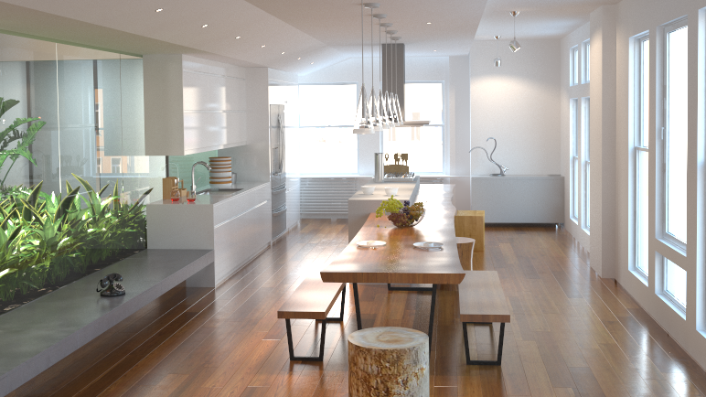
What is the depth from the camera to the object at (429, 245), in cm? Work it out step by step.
Edge pixels: (412, 245), (442, 247)
Real size parallel to the image plane ≈ 21.8 cm
Size in the image = √((442 − 412)² + (247 − 245)²) = 30 px
Focal length ≈ 810 px
Distance = focal length × real size / size in the image = 810 × 21.8 / 30 = 588.6 cm
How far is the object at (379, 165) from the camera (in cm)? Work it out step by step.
Edge pixels: (379, 152), (378, 182)
Real size parallel to the image plane ≈ 36.5 cm
Size in the image = √((379 − 378)² + (182 − 152)²) = 30 px
Distance = focal length × real size / size in the image = 810 × 36.5 / 30 = 985.5 cm
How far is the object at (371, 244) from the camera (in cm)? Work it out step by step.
Edge pixels: (356, 243), (386, 243)
Real size parallel to the image plane ≈ 21.9 cm
Size in the image = 386 − 356 = 30 px
Distance = focal length × real size / size in the image = 810 × 21.9 / 30 = 591.3 cm
